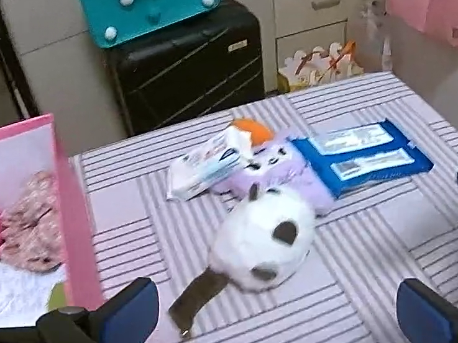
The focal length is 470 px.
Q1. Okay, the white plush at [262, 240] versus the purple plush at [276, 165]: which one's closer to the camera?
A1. The white plush.

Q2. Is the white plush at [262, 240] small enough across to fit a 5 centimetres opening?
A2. Nope.

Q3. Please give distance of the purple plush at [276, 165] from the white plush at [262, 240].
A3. 10.7 centimetres.

